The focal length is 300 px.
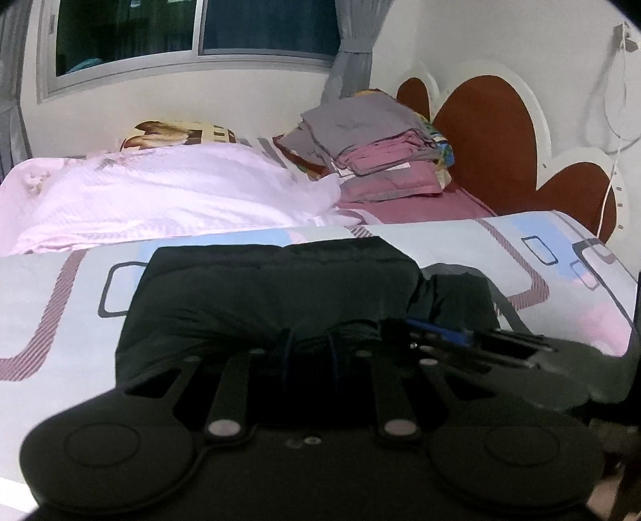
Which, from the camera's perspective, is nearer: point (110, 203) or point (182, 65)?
point (110, 203)

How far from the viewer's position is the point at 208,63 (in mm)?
1117

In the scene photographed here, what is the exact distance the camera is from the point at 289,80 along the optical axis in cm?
130.8

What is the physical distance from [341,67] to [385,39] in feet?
1.137

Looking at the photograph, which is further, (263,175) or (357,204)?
(357,204)

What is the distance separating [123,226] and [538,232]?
0.678m

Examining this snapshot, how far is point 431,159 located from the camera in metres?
1.063

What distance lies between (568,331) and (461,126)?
112.9 centimetres

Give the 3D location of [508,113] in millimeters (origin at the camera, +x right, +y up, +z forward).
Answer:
(743, 616, 856)

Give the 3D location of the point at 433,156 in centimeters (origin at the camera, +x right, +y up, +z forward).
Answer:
(46.6, 46.1, 106.0)

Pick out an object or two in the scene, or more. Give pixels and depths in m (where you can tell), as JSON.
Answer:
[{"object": "black garment", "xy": [272, 289]}, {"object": "bed", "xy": [460, 244], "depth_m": 0.354}]

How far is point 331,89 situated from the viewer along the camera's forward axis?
135.8cm

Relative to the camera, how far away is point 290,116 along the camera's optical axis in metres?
1.425

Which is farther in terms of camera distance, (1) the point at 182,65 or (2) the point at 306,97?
(2) the point at 306,97

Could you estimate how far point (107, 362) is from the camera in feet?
0.579

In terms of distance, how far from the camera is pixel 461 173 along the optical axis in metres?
1.149

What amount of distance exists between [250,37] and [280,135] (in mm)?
576

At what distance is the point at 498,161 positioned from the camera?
0.962 metres
